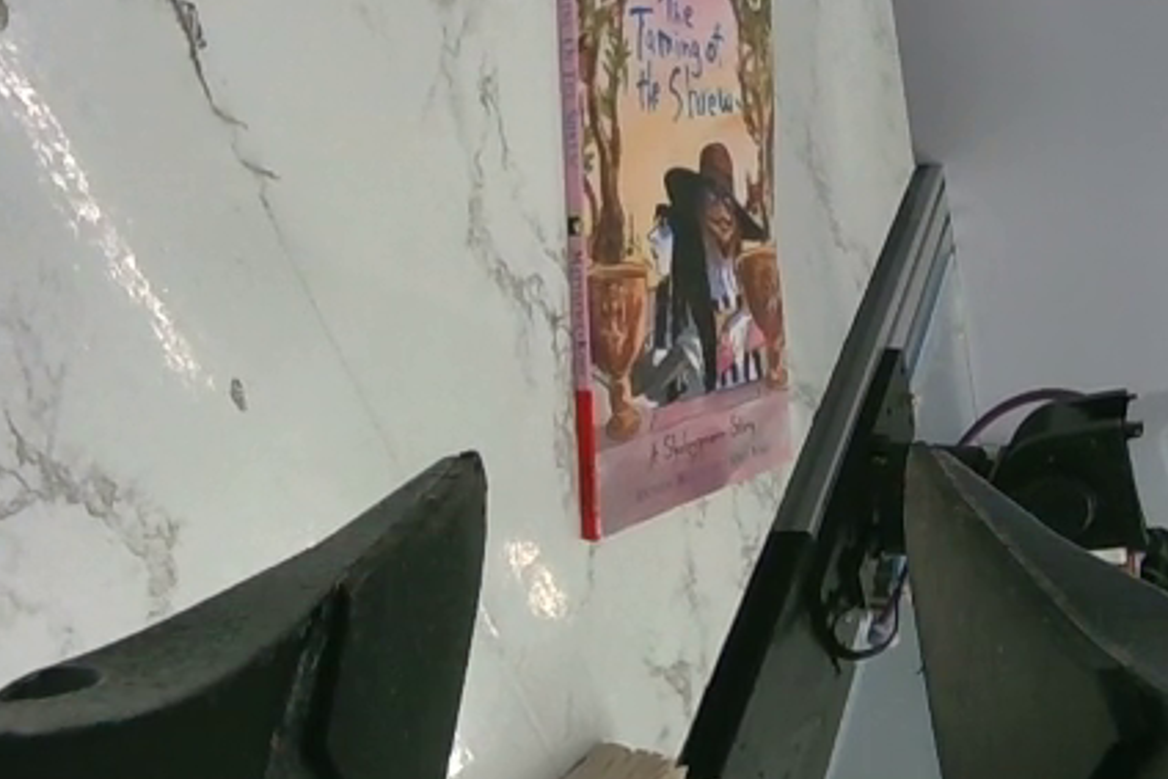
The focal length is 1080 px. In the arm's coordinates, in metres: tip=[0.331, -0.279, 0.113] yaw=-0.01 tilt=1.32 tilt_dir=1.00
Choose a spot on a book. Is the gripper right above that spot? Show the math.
Book: at (668, 26)
Going straight down, the gripper lands at: (174, 465)
Offset right in the image: about 0.176 m
Offset up in the image: about 0.141 m
Image right, in the arm's axes = (cos(yaw), sin(yaw)) = (cos(-0.01), sin(-0.01)) = (1.000, -0.010)
Image up, in the arm's axes = (-sin(yaw), cos(yaw)) = (0.010, 1.000)
Move = offset right * image right + offset up * image up = 0.176 * (1.000, -0.010) + 0.141 * (0.010, 1.000) = (0.177, 0.139) m
New position = tip + move = (0.331, -0.279) + (0.177, 0.139) = (0.508, -0.140) m
Distance to move = sqrt(0.177^2 + 0.139^2) = 0.225 m
Lined up (within 0.02 m)? 0.225 >= 0.02, so no
